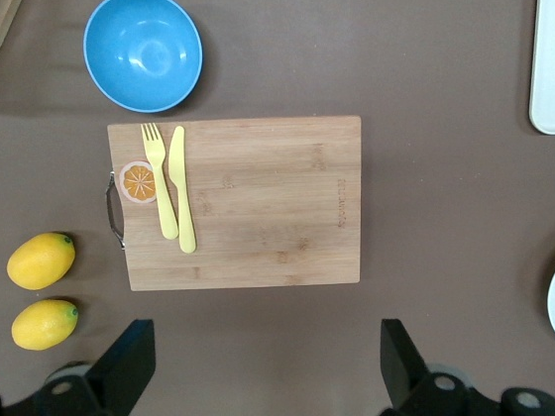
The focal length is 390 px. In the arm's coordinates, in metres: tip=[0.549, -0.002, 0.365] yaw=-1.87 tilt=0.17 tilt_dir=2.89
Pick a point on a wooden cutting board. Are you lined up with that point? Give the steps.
Wooden cutting board: at (275, 182)
Spot straight below the gripper: (281, 160)
Gap right in the picture ≈ -0.010 m
Gap up in the picture ≈ -0.030 m
Picture right, in the arm's axes = (cos(yaw), sin(yaw)) = (cos(-1.87), sin(-1.87)) = (-0.295, -0.956)
Picture up, in the arm's axes = (-sin(yaw), cos(yaw)) = (0.956, -0.295)
Move = gap right × picture right + gap up × picture up = -0.010 × (-0.295, -0.956) + (-0.030) × (0.956, -0.295) = (-0.026, 0.018) m
New position = tip + move = (0.549, -0.002) + (-0.026, 0.018) = (0.523, 0.016) m
Distance to move = √((-0.026)² + 0.018²) = 0.032 m
Lined up (within 0.02 m)? 0.032 ≥ 0.02, so no
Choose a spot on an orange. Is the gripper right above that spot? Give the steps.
Orange: at (136, 173)
Spot straight below the gripper: (281, 160)
Gap right in the picture ≈ -0.193 m
Gap up in the picture ≈ -0.013 m
Picture right, in the arm's axes = (cos(yaw), sin(yaw)) = (cos(-1.87), sin(-1.87)) = (-0.295, -0.956)
Picture up, in the arm's axes = (-sin(yaw), cos(yaw)) = (0.956, -0.295)
Move = gap right × picture right + gap up × picture up = -0.193 × (-0.295, -0.956) + (-0.013) × (0.956, -0.295) = (0.045, 0.188) m
New position = tip + move = (0.549, -0.002) + (0.045, 0.188) = (0.594, 0.186) m
Distance to move = √(0.045² + 0.188²) = 0.193 m
Lined up (within 0.02 m)? 0.193 ≥ 0.02, so no
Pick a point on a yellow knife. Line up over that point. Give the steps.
Yellow knife: at (177, 154)
Spot straight below the gripper: (281, 160)
Gap right in the picture ≈ -0.135 m
Gap up in the picture ≈ 0.012 m
Picture right, in the arm's axes = (cos(yaw), sin(yaw)) = (cos(-1.87), sin(-1.87)) = (-0.295, -0.956)
Picture up, in the arm's axes = (-sin(yaw), cos(yaw)) = (0.956, -0.295)
Move = gap right × picture right + gap up × picture up = -0.135 × (-0.295, -0.956) + 0.012 × (0.956, -0.295) = (0.051, 0.126) m
New position = tip + move = (0.549, -0.002) + (0.051, 0.126) = (0.600, 0.124) m
Distance to move = √(0.051² + 0.126²) = 0.136 m
Lined up to begin with (within 0.02 m)? 0.136 ≥ 0.02, so no
